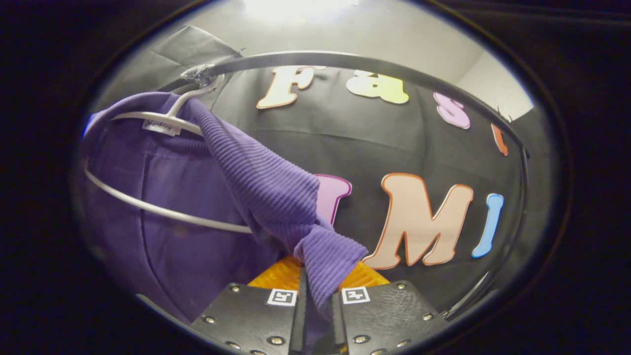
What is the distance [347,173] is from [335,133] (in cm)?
14.4

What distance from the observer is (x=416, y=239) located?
1.124 ft

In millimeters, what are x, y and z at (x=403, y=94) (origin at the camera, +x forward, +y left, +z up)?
(450, -329, 378)

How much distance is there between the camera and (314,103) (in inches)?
19.60

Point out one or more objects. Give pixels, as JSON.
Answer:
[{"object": "rail", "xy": [369, 64]}]

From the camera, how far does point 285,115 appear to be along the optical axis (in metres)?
0.510

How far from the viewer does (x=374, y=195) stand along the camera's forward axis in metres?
0.396

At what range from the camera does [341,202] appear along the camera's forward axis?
414 millimetres

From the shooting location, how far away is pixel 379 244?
36.3 cm

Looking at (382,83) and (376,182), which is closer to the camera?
(376,182)

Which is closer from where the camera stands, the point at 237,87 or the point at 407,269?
the point at 407,269

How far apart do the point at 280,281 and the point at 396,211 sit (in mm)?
358

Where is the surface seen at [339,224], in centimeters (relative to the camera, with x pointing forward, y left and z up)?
(40.5, -6.0, -13.0)

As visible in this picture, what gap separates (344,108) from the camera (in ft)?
1.552

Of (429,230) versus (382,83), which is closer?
(429,230)

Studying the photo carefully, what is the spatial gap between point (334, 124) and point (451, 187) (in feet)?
1.415

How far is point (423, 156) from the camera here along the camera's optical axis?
0.388 metres

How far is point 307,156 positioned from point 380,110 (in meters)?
0.304
